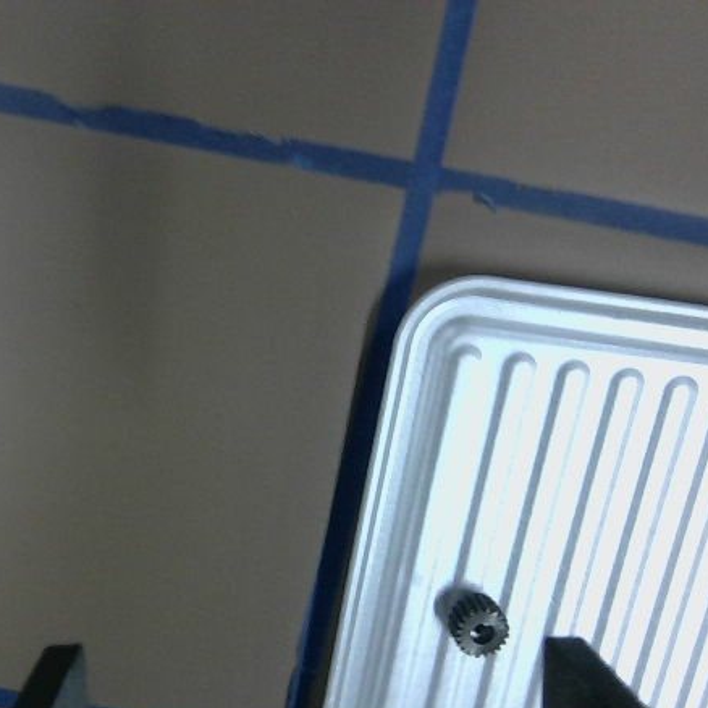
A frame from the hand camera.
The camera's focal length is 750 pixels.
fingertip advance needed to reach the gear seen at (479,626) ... 0.130 m
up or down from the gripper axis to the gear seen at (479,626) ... down
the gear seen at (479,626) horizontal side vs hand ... right
